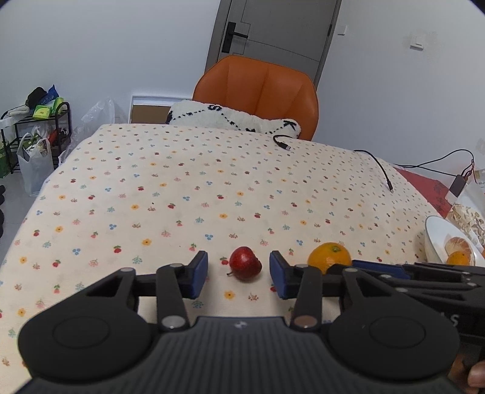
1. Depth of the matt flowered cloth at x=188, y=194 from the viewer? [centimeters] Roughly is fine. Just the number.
24
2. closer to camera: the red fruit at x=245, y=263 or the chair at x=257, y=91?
red fruit
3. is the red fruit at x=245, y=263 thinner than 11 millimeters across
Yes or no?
No.
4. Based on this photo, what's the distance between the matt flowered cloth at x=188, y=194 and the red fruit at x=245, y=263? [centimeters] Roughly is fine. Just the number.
11
